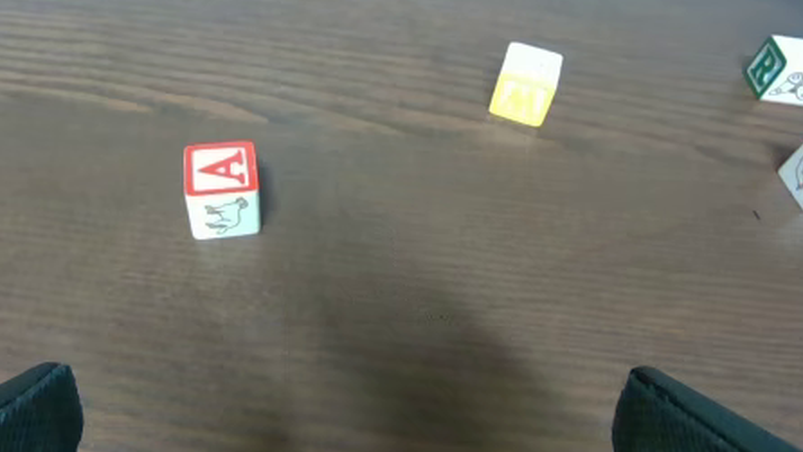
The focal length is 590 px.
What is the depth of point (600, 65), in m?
0.371
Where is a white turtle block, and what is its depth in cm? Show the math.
Location: (793, 69)
Edge pixels: (786, 101), (795, 39)
Apparent span = √((795 − 786)² + (101 − 39)²) = 63 px
Real span ≈ 3.7 cm
Distance = focal length × real span ÷ apparent span = 590 × 3.7 ÷ 63 = 34.7 cm
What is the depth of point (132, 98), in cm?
31.7
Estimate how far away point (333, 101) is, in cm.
32.8
